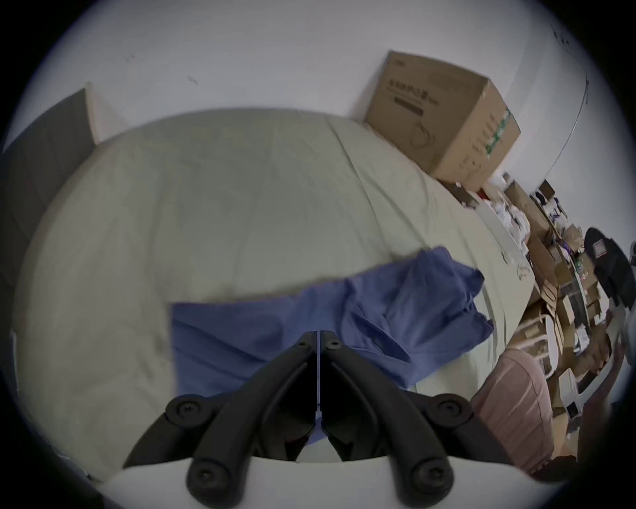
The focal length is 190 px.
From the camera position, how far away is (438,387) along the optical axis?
0.179 meters

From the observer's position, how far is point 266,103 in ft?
2.282

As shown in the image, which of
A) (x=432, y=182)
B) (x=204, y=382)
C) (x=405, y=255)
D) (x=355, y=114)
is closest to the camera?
(x=204, y=382)

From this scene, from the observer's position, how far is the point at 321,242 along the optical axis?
10.65 inches

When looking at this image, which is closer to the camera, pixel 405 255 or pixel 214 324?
pixel 214 324

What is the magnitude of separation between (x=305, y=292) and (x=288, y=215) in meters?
0.132

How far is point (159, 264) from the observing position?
0.186 m

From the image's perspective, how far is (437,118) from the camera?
0.506m

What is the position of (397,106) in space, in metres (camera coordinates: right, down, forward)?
(0.379, -0.711, 0.663)

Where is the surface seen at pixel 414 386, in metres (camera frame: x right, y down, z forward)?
(0.120, 0.165, 0.179)

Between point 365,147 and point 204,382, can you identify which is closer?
point 204,382

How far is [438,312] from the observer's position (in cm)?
22.3

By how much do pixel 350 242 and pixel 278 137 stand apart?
0.406 meters

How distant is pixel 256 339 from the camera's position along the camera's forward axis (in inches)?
6.66

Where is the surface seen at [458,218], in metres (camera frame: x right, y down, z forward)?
(0.432, -0.113, 0.467)

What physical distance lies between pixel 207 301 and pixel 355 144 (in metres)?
0.626

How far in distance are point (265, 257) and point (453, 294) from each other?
27.3cm

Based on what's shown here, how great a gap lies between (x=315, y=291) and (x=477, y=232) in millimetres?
595

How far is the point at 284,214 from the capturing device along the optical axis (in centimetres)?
28.6

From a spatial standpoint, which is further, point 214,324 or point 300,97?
point 300,97

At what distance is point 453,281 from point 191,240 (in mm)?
381

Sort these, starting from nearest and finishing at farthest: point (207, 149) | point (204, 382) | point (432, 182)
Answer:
point (204, 382)
point (207, 149)
point (432, 182)

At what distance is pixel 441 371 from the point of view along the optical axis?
0.194m
